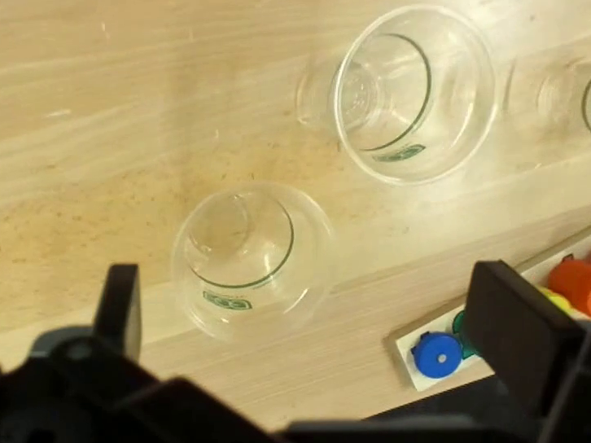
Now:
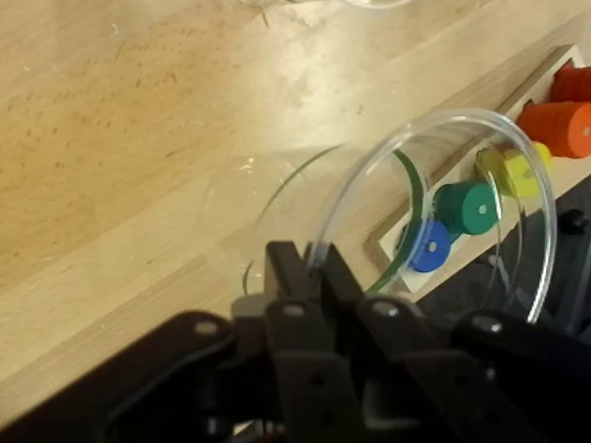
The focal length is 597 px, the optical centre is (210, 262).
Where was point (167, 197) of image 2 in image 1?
[224, 265]
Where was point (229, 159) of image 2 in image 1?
[282, 247]
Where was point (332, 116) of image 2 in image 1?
[378, 231]
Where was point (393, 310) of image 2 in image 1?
on the gripper
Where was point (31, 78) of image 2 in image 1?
[144, 158]
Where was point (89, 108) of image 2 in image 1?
[181, 188]
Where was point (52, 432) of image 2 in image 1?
on the gripper
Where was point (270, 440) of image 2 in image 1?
on the gripper
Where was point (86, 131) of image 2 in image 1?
[175, 204]
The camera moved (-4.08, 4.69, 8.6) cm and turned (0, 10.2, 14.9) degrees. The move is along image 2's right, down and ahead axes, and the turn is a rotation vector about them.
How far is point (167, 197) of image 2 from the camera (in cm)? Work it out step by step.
In image 1: (224, 265)
Lens distortion: small
Without the rotation = (224, 265) rotated by (0, -10.2, -14.9) degrees = (118, 275)
Disparity in y = 275 − 197 = 78 px
Pixels from centre = 275 − 262 = 13 px
Depth = (focal length × move down − pixels from centre × move ahead) ÷ disparity = (597 × 4.69 − 13 × 8.6) ÷ 78 = (2799.93 − 111.8) ÷ 78 = 2688.13 ÷ 78 = 34.5 cm
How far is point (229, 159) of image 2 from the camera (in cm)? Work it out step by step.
In image 1: (282, 247)
Lens distortion: small
Without the rotation = (282, 247) rotated by (0, -10.2, -14.9) degrees = (170, 243)
Disparity in y = 243 − 159 = 84 px
Pixels from centre = 243 − 262 = -19 px
Depth = (focal length × move down − pixels from centre × move ahead) ÷ disparity = (597 × 4.69 − (-19) × 8.6) ÷ 84 = (2799.93 − (-163.4)) ÷ 84 = 2963.33 ÷ 84 = 35.3 cm
